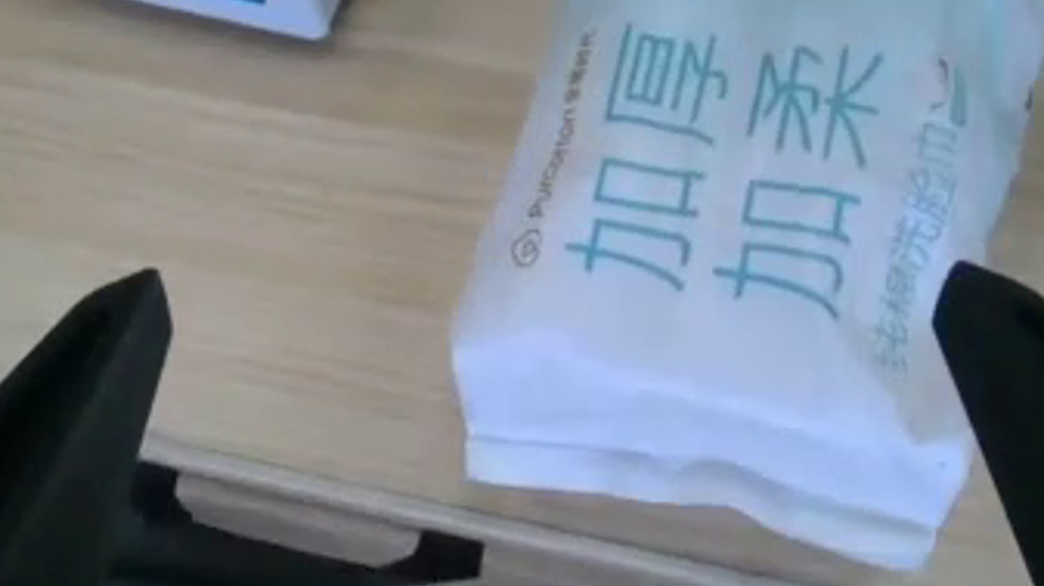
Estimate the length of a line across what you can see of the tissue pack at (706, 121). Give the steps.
Actual size ≈ 10.3 cm
Edge pixels: (537, 89), (1012, 181)
Size in the image = sqrt((1012 - 537)^2 + (181 - 89)^2) = 484 px
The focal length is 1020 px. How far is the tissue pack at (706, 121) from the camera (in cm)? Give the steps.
Distance from the camera = focal length * actual size / size in the image = 1020 * 10.3 / 484 = 21.7 cm
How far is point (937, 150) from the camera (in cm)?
20.0
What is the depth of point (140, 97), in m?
0.305
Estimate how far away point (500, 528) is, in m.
0.266
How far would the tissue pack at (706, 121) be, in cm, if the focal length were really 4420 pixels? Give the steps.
Distance from the camera = focal length * actual size / size in the image = 4420 * 10.3 / 484 = 94.1 cm
